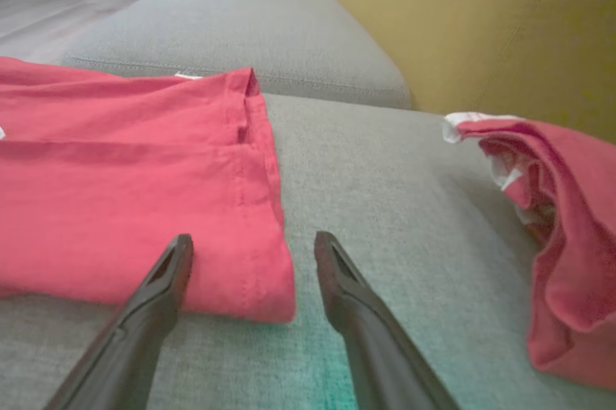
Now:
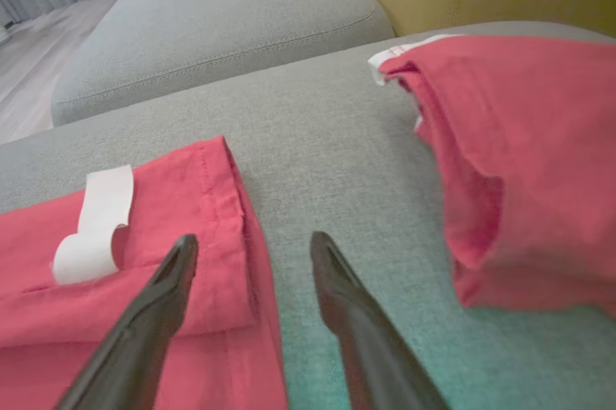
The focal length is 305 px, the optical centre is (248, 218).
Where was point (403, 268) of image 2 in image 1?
[475, 318]
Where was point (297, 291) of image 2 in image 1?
hidden
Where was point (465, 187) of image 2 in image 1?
[586, 249]
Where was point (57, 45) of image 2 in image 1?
[69, 11]
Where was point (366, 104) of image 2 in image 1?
[421, 157]
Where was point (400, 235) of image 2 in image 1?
[469, 285]
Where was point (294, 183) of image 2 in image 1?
[358, 206]
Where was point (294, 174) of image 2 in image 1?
[357, 197]
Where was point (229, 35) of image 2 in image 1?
[270, 59]
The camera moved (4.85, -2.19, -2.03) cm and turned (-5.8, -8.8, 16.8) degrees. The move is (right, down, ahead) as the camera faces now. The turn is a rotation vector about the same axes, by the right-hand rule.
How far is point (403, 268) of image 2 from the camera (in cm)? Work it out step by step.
Match in image 1: (475, 318)
Lens distortion: small
Without the rotation = (475, 318) rotated by (5.8, 8.8, -16.8) degrees = (571, 212)
Parallax in x = 571 - 403 = 168 px
Pixels from centre = 571 - 248 = 323 px
Depth = (focal length * move right - pixels from centre * move ahead) / parallax = (305 * 4.85 - 323 * (-2.03)) / 168 = (1479.25 - (-655.69)) / 168 = 2134.94 / 168 = 12.7 cm
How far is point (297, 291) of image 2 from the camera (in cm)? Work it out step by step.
Match in image 1: hidden, so can't triangulate
Estimated depth: about 12.7 cm
